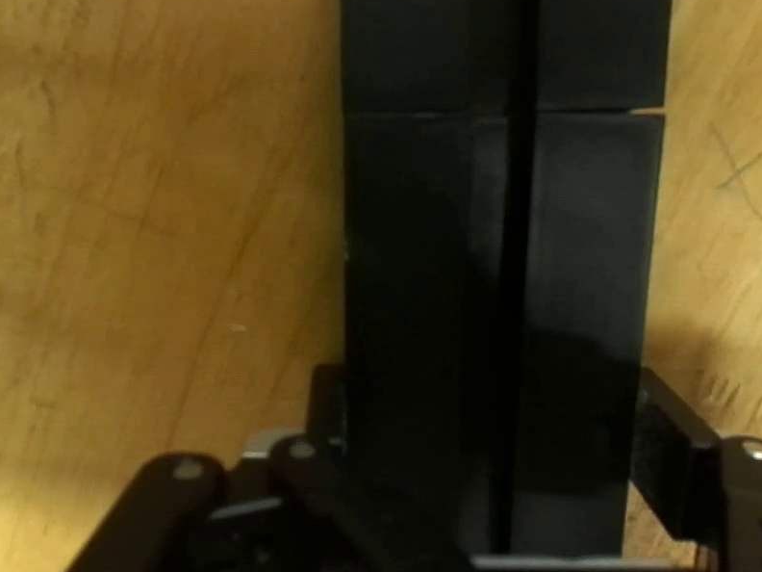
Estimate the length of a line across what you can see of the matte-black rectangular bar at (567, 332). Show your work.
Physical span ≈ 2.5 cm
Edges: (524, 329), (642, 338)
Span in the image = √((642 - 524)² + (338 - 329)²) = 118 px
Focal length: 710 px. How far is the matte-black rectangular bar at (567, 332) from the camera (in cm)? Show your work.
Depth = focal length · physical span / span in the image = 710 · 2.5 / 118 = 15.0 cm
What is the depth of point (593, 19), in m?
0.136
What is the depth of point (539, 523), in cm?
15.7
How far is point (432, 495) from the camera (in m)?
0.157
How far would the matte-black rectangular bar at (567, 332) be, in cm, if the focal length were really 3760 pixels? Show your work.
Depth = focal length · physical span / span in the image = 3760 · 2.5 / 118 = 79.7 cm
